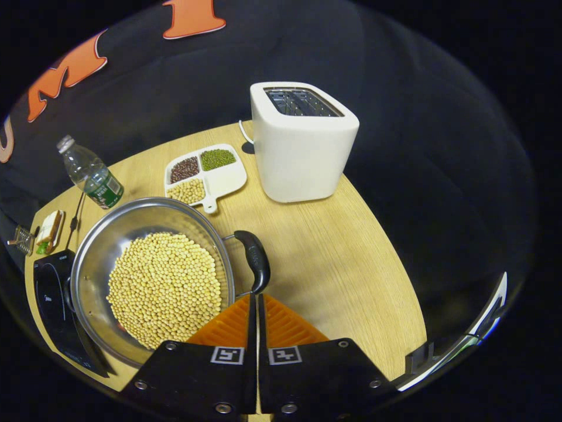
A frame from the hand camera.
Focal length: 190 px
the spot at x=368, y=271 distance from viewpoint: 235 mm
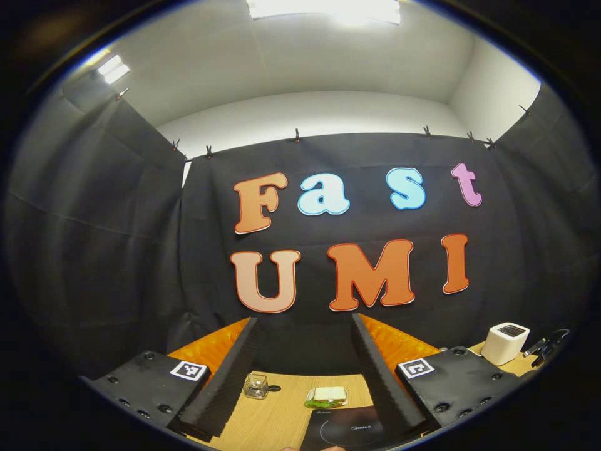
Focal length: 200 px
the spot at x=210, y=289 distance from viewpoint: 763 mm
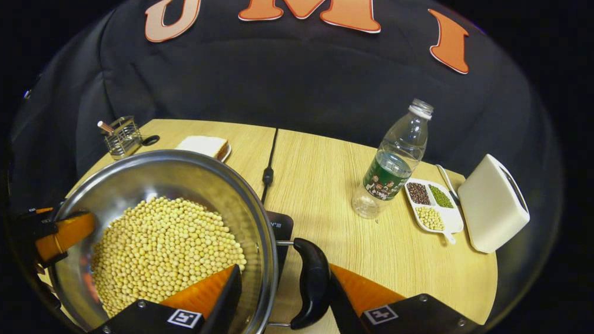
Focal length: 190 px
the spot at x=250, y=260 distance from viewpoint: 148 mm
